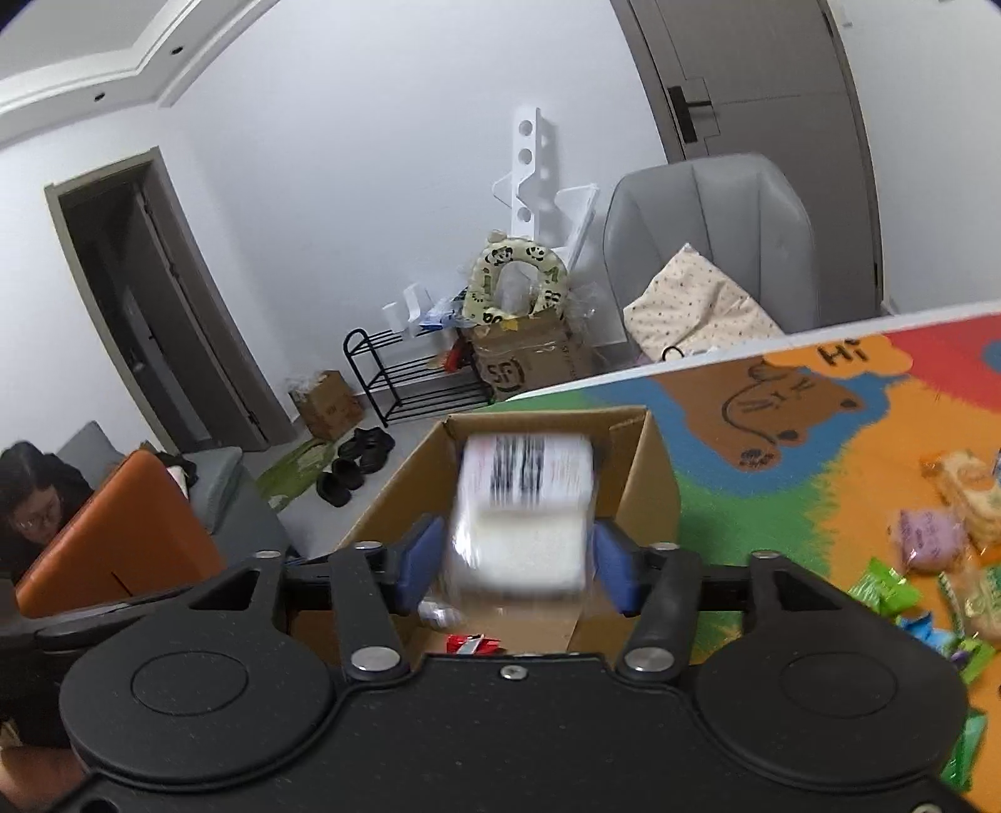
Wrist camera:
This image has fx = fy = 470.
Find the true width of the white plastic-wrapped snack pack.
4.3 cm
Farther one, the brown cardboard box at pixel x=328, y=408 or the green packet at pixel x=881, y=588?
the brown cardboard box
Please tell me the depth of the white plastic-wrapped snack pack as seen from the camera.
13.8 cm
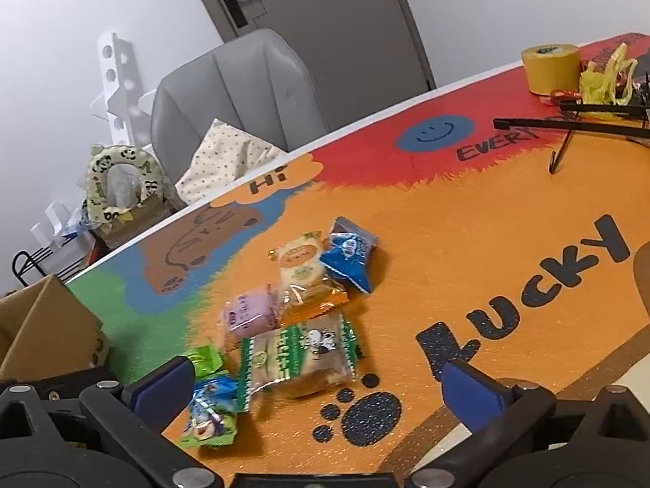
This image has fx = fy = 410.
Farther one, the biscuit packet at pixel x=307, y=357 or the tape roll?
the tape roll
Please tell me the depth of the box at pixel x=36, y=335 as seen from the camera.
28.9 cm
